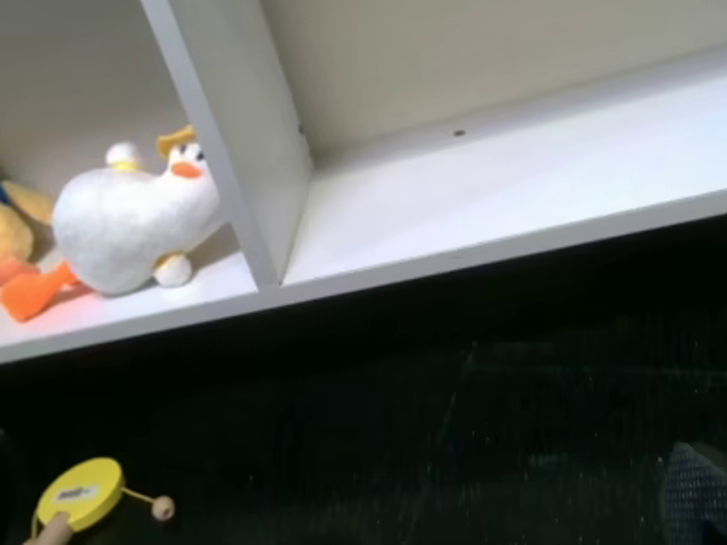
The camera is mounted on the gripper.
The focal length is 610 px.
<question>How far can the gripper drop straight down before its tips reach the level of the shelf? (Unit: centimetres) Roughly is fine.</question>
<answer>~8cm</answer>
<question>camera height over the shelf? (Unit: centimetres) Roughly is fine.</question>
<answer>~15cm</answer>
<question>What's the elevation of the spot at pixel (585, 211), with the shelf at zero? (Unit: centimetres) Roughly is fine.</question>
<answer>~0cm</answer>
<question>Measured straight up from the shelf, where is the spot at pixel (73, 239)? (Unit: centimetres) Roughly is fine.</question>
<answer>~5cm</answer>
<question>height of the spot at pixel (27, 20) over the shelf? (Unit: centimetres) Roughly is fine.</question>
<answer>~16cm</answer>
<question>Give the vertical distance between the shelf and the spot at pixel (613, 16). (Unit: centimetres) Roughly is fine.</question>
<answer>~4cm</answer>
